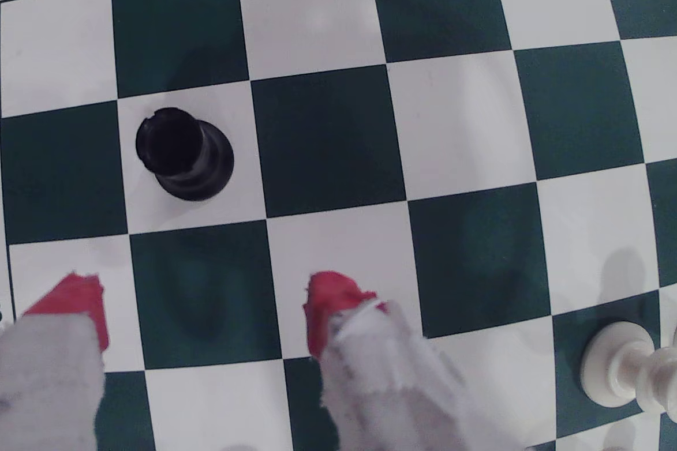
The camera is 18.5 cm above the work surface.
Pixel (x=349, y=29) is 0.0 cm above the work surface.
